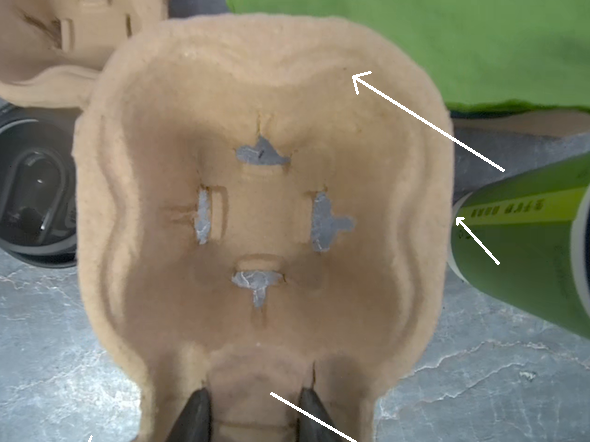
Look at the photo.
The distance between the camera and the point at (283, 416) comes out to eight centimetres.
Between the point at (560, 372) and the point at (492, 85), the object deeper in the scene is the point at (560, 372).
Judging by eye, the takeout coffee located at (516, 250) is fifteen centimetres from the camera.
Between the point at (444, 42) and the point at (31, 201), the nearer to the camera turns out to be the point at (31, 201).
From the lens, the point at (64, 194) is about fifteen centimetres away.
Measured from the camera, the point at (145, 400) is eight centimetres away.
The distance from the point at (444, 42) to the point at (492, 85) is three centimetres.
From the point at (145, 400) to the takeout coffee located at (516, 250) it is sixteen centimetres.
